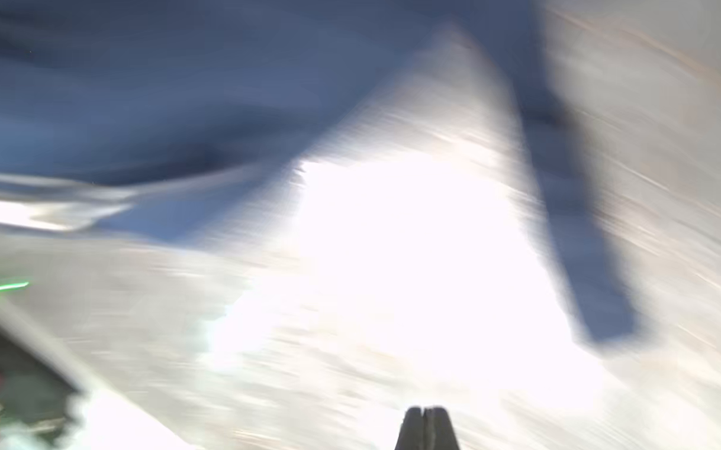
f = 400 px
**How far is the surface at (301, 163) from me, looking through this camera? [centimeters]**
~17.7 cm

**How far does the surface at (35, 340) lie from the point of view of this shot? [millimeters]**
~314 mm

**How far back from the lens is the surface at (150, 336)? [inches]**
~10.4 in

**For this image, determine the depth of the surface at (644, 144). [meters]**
~0.122 m

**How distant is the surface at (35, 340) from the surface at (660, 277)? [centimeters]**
~38.1 cm

